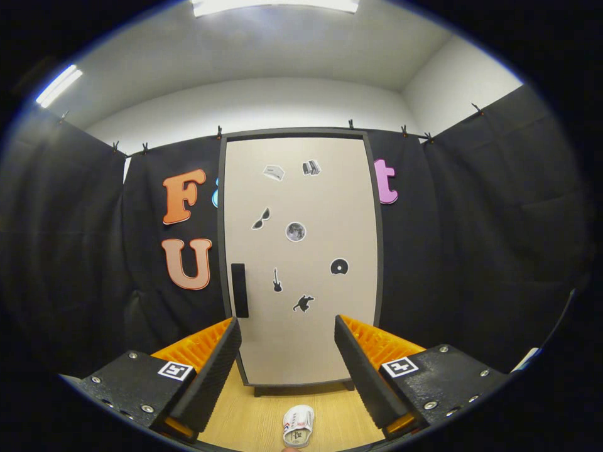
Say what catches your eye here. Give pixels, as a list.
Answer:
- dark vertical handle [240,289]
- wooden floor [245,420]
- shoe cabinet [301,251]
- small white shoe [298,426]

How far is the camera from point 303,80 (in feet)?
4.76

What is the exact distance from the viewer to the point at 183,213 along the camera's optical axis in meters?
0.98

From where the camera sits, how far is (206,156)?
1024 millimetres

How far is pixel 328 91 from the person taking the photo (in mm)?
1463

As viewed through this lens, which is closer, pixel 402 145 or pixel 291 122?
pixel 402 145

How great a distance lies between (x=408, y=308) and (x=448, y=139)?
1152mm

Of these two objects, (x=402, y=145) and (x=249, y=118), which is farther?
(x=249, y=118)

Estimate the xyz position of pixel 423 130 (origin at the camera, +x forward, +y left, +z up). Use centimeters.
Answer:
(136.1, -106.5, 94.7)

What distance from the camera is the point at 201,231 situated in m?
0.98

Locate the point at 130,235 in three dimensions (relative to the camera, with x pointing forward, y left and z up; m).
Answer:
(0.884, 0.982, -0.047)

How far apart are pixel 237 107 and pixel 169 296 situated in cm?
162.2

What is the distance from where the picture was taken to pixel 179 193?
99.3 centimetres

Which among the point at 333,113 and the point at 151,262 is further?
the point at 333,113

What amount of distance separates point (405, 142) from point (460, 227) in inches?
27.88

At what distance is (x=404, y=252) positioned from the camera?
3.485ft

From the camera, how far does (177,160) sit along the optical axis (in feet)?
3.32

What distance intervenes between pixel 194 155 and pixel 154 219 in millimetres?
491
